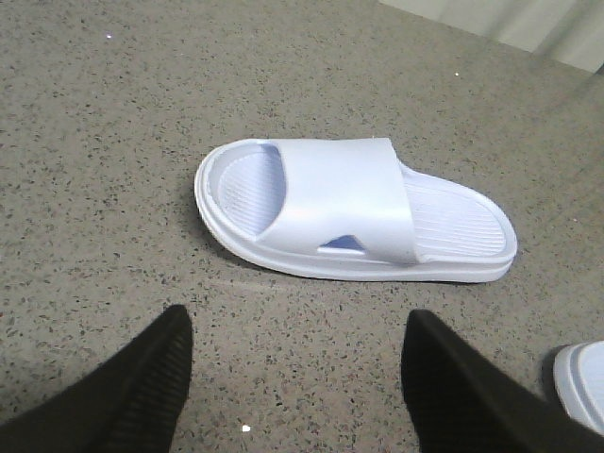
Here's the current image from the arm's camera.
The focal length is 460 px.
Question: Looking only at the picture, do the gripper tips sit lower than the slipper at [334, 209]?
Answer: yes

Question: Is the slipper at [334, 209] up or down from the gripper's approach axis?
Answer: down

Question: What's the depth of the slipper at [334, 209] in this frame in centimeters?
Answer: 27.2

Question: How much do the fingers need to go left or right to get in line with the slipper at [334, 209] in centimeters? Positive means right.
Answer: 2.1

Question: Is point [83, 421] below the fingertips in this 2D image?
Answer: yes

